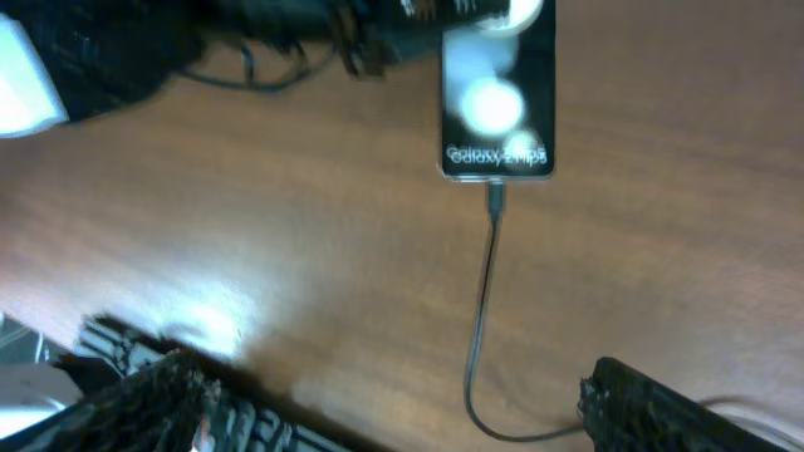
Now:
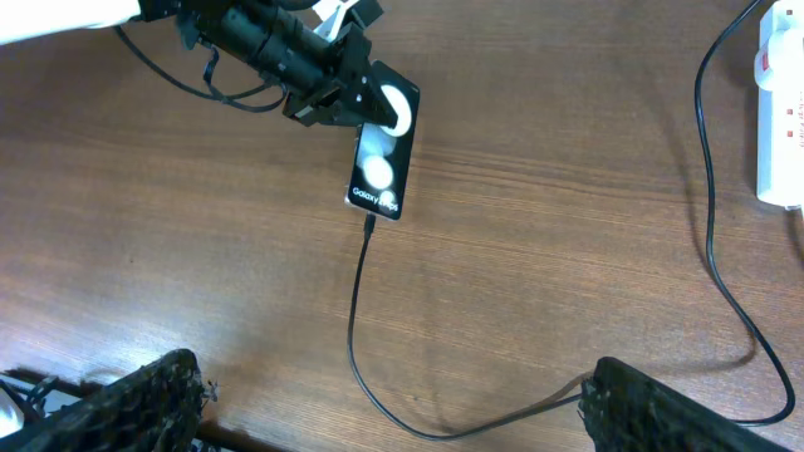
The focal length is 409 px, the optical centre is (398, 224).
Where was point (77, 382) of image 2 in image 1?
[157, 337]
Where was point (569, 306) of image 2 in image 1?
[712, 325]
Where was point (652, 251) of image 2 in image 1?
out of view
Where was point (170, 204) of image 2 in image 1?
[243, 160]
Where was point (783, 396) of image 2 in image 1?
out of view
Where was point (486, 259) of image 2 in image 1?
[607, 255]
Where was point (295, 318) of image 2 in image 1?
[376, 299]
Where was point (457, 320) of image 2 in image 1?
[565, 324]
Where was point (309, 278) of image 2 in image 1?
[393, 256]
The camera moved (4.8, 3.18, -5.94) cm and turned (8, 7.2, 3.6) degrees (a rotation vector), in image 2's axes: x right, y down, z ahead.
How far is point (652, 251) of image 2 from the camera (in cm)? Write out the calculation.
In image 1: out of view, so can't triangulate
Depth ≈ 39.2 cm
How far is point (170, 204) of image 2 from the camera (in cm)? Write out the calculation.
In image 1: (243, 160)
Lens distortion: small
Corrected for the turn = (243, 160) rotated by (-8, -7.2, -3.6) degrees = (181, 228)
Disparity in y = 228 - 204 = 24 px
Pixels from centre = 228 - 224 = 4 px
Depth = (focal length * move down - pixels from centre * move ahead) / disparity = (409 * 3.18 - 4 * (-5.94)) / 24 = (1300.62 - (-23.76)) / 24 = 1324.38 / 24 = 55.2 cm
